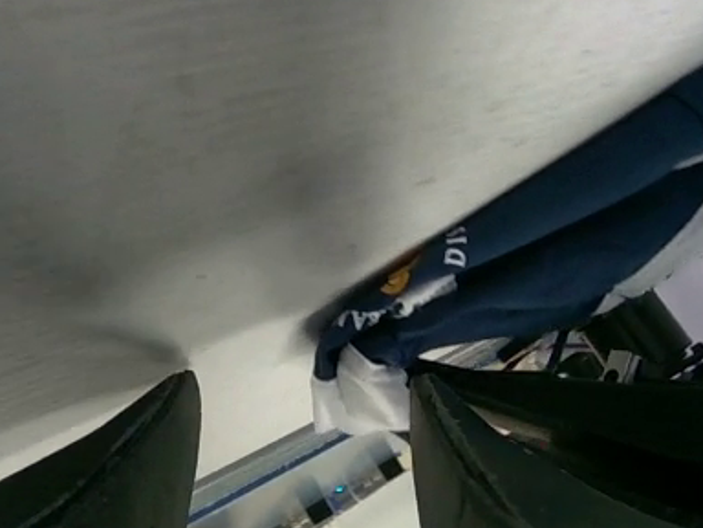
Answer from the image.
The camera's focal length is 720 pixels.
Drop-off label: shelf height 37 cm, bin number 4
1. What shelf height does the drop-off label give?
The label gives a shelf height of 37 cm.
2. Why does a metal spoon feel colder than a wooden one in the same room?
Metal conducts heat away from your hand faster than wood does.
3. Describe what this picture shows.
A tilted close-up view shows two dark gripper fingers near a pale surface, with a crumpled navy and white cloth item beside them and some equipment in the background.
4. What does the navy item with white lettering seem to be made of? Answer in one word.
Fabric
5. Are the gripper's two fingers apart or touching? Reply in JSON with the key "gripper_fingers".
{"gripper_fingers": "apart"}
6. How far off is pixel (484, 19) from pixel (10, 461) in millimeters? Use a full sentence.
As the crow flies, pixel (10, 461) to pixel (484, 19) is 119 millimetres.
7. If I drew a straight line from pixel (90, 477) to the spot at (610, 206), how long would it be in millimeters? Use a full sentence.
The segment joining pixel (90, 477) and the spot at (610, 206) has a length of 129 millimetres.
